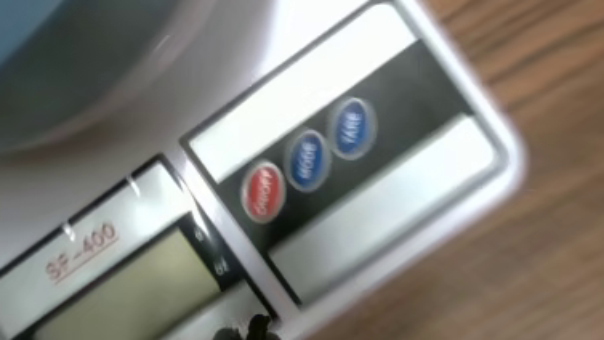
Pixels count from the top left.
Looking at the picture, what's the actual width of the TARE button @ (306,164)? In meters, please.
0.011
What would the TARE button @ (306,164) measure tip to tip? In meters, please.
0.016
